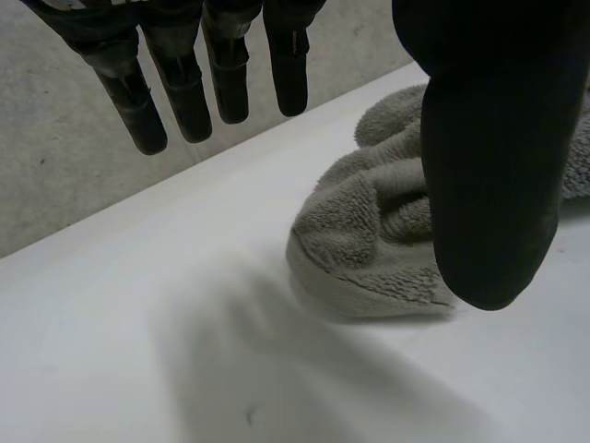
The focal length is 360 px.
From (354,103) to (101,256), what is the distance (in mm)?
499

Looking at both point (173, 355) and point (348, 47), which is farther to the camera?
point (348, 47)

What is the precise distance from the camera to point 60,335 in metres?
0.286

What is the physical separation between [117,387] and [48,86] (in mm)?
479

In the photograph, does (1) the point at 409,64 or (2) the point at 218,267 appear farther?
(1) the point at 409,64

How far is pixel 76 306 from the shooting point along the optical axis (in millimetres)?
323

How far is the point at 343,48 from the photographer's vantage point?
73.9 cm

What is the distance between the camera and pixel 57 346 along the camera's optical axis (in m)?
0.273

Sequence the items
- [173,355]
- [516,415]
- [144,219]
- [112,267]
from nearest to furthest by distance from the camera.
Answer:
[516,415] → [173,355] → [112,267] → [144,219]

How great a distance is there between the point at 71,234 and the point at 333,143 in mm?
396

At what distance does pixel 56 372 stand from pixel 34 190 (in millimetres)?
388

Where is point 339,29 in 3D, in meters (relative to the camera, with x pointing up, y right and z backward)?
(0.394, 0.088, -0.724)

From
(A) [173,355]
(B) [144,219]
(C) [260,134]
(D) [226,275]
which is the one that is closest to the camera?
(A) [173,355]

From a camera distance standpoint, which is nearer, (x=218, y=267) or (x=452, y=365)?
(x=452, y=365)

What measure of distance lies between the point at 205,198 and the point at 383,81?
1.635ft

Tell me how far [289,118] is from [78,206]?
0.398 meters

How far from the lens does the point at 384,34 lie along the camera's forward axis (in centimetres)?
78.7

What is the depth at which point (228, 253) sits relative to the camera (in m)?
0.319

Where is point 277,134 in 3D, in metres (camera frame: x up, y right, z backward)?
(0.160, -0.033, -0.641)

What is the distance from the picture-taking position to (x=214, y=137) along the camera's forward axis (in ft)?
2.116

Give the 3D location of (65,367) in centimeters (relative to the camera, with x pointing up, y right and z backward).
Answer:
(-9.8, -15.7, -24.5)

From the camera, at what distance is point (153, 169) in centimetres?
60.3

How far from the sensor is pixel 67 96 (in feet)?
1.701
